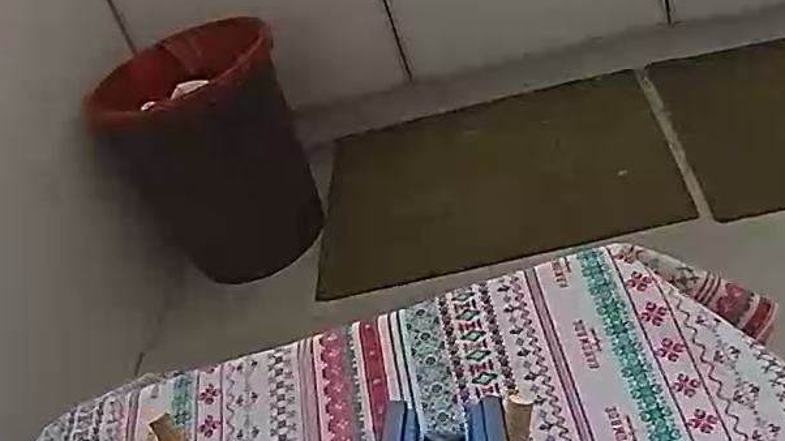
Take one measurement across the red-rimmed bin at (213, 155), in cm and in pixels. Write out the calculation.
Physical size ≈ 22.5 cm
Opposite edges: (133, 180), (295, 132)
Size in the image = √((295 - 133)² + (180 - 132)²) = 169 px
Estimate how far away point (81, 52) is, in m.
1.018
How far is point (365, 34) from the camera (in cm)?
116.7
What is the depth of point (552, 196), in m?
1.061
